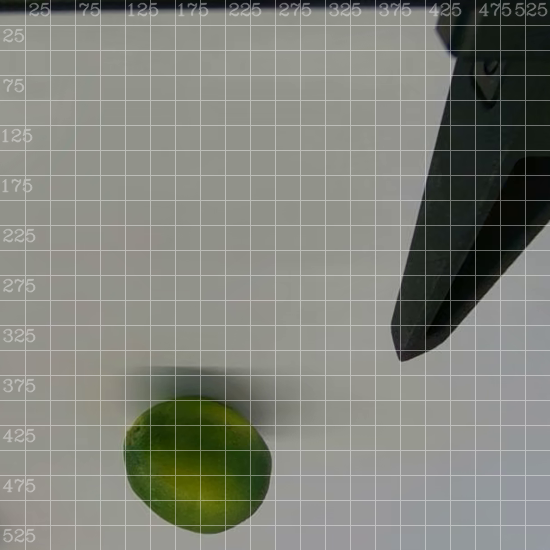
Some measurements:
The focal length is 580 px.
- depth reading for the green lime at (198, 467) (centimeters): 28.2
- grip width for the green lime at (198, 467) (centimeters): 7.6
